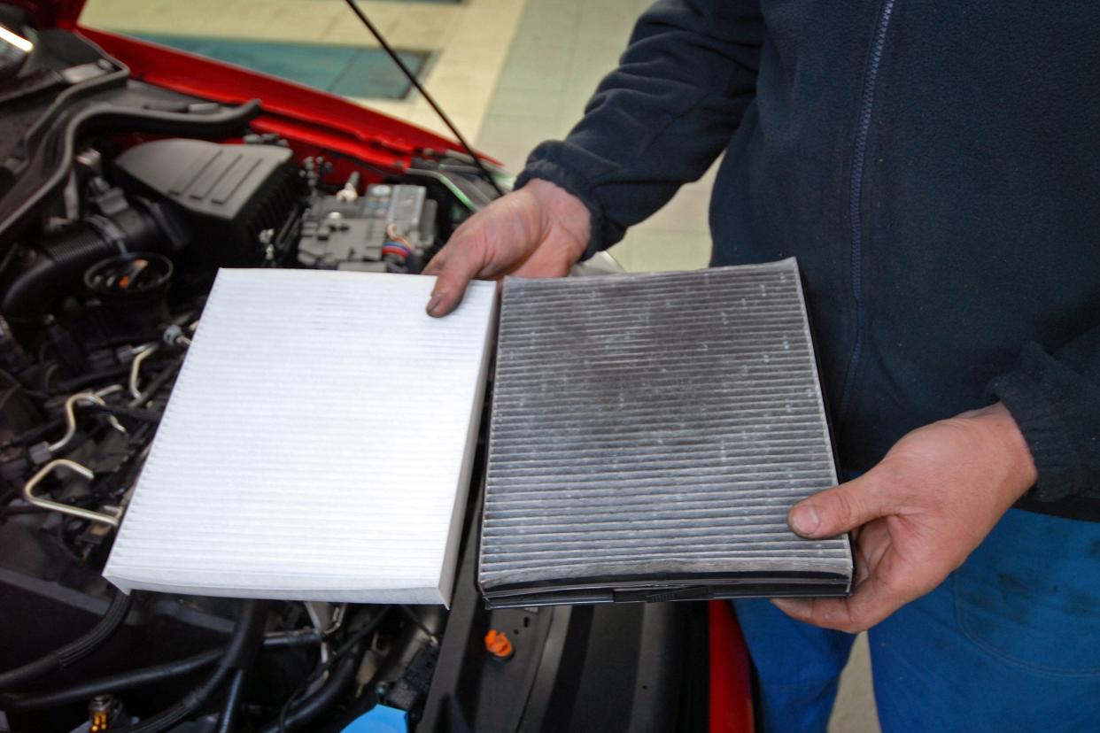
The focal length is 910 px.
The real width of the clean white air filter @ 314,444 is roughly 26.4 cm.
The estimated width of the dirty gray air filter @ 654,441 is 24.8 cm.
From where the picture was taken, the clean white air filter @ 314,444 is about 64.6 cm away.
